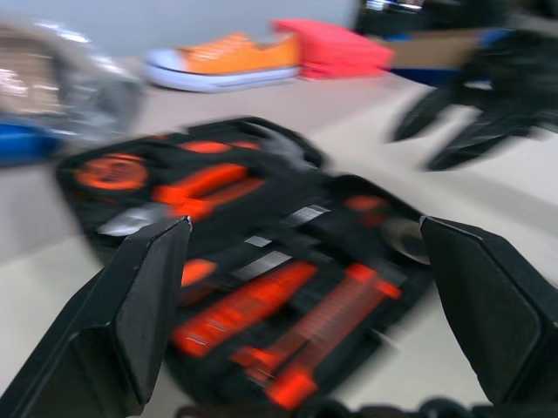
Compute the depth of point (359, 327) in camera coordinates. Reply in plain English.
The camera is separated from point (359, 327) by 219 mm.
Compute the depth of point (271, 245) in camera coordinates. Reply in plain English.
The camera is separated from point (271, 245) by 257 mm.
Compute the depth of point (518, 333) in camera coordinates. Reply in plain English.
The camera is separated from point (518, 333) by 63 mm.
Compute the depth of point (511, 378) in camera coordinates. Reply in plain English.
The camera is separated from point (511, 378) by 65 mm.
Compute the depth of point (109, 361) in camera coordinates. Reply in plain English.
The camera is separated from point (109, 361) by 60 mm.
